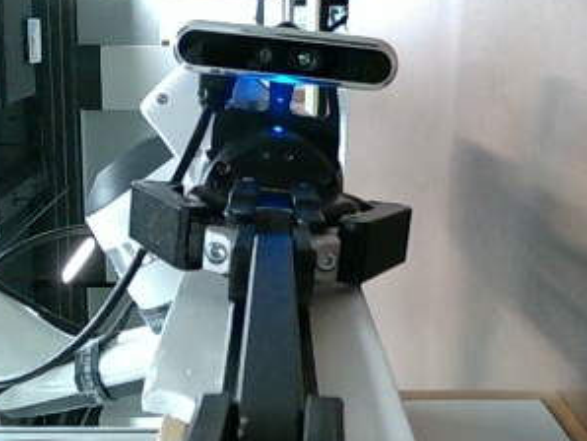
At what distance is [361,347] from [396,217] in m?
0.097

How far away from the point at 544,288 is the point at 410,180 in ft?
1.275

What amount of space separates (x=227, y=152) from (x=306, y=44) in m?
0.063

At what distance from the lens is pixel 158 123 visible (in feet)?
1.448

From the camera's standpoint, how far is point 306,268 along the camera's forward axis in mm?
252

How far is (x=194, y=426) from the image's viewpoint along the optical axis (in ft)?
0.489

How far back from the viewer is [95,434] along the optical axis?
150.3 cm

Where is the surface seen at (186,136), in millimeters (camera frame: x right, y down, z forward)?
(-61, -48, 437)

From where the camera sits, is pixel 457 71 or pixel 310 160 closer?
pixel 310 160

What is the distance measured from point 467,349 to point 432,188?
0.567 feet

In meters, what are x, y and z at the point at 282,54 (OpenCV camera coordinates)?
(-0.005, -0.077, 0.349)

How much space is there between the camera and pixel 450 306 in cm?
65.7

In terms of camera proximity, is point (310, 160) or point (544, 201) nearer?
point (310, 160)

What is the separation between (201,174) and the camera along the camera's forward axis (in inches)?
14.06

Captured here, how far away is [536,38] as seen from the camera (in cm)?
44.4

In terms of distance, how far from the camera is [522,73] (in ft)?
1.538

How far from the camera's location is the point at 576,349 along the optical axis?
1.293 feet

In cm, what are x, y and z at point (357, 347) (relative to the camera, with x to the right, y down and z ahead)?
(2.1, 4.0, 24.5)

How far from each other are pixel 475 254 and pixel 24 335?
1.142 feet

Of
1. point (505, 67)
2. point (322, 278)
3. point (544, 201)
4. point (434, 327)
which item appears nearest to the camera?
point (322, 278)

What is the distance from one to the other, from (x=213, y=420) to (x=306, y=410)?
0.72 inches

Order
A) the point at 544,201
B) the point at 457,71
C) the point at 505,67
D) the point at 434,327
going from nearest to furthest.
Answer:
the point at 544,201, the point at 505,67, the point at 457,71, the point at 434,327

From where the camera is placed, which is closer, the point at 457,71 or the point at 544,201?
the point at 544,201
